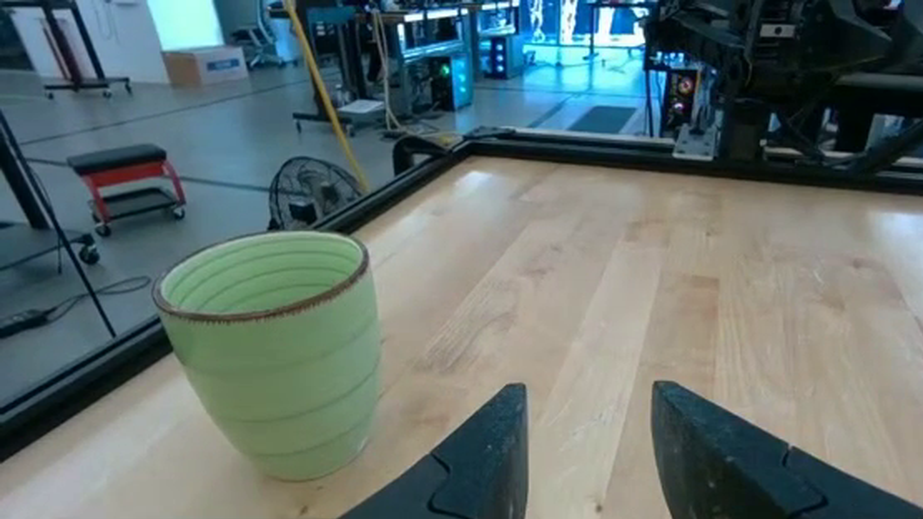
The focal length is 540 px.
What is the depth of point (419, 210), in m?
0.59
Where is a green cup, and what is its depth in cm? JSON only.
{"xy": [311, 375], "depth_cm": 22.7}
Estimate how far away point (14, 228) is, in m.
2.49
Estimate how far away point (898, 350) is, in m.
0.36
